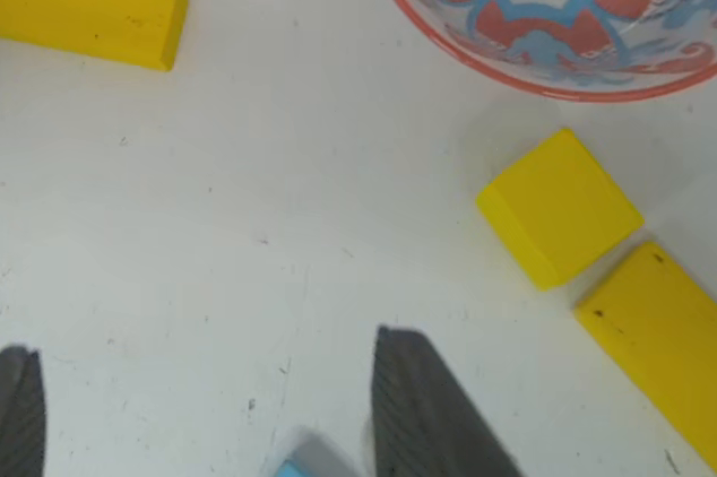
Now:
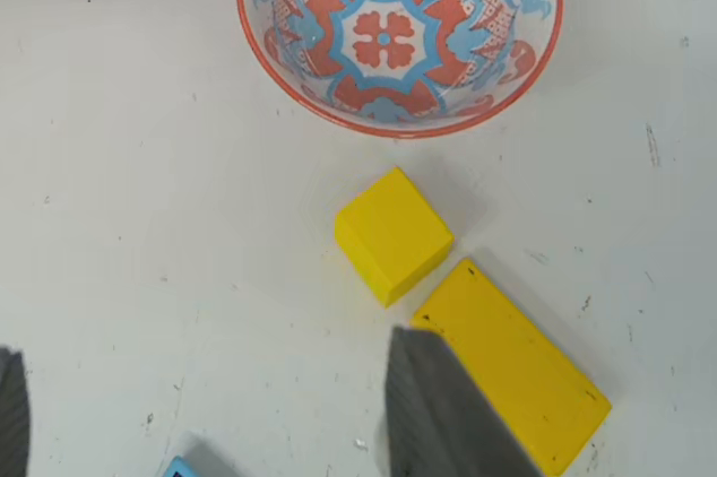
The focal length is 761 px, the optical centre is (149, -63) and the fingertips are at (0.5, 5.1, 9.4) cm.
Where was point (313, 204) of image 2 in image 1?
[451, 165]
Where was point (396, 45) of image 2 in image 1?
out of view
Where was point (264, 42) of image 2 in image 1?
out of view
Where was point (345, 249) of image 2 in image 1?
[493, 222]
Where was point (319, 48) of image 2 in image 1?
out of view
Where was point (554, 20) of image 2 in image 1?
out of view
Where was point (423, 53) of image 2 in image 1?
out of view
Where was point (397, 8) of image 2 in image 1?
out of view
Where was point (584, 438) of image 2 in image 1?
out of view
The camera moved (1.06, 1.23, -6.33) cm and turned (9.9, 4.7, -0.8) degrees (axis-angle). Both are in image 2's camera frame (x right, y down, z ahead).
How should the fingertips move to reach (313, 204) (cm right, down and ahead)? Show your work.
In image 1: (451, 165)
Lens distortion: small
Corrected for the turn = (451, 165) rotated by (-9.9, -4.7, 0.8) degrees = (395, 312)
Parallax in y = 312 - 204 = 108 px
Pixels from centre = 312 - (-63) = 375 px
Depth = (focal length · move down - pixels from centre · move ahead) / parallax = (761 · 1.23 - 375 · (-6.33)) / 108 = (936.03 - (-2373.75)) / 108 = 3309.78 / 108 = 30.6 cm
Right of the camera ≈ 6.5 cm
Down from the camera ≈ 10.0 cm
Offset = (right, down, depth) - fingertips = (6.5, 10.0, 30.6) - (0.5, 5.1, 9.4) = (6.0, 4.9, 21.2) cm
Would closing now pinch that exact spot? no
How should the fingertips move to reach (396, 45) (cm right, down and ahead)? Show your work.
In image 1: out of view, so can't triangulate
Depth by eye ≈ 33.3 cm
Right of the camera ≈ 10.7 cm
Down from the camera ≈ 4.4 cm
Offset = (right, down, depth) - fingertips = (10.7, 4.4, 33.3) - (0.5, 5.1, 9.4) = (10.2, -0.7, 23.9) cm
Would closing now pinch that exact spot? no
